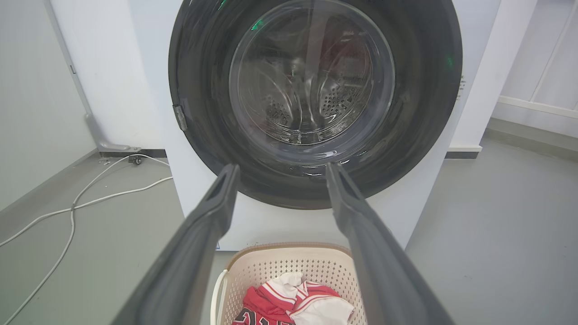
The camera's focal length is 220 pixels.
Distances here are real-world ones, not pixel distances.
the spot at pixel (x=457, y=300) distance from the spot at pixel (x=36, y=115) - 1554 mm.
the spot at pixel (x=307, y=281) distance from the spot at pixel (x=94, y=188) - 1010 mm.
the spot at pixel (x=530, y=239) distance from the spot at pixel (x=96, y=121) - 1881 mm.
the spot at pixel (x=457, y=300) distance to camera - 547 mm.
depth reading for the spot at pixel (x=307, y=281) - 553 mm.
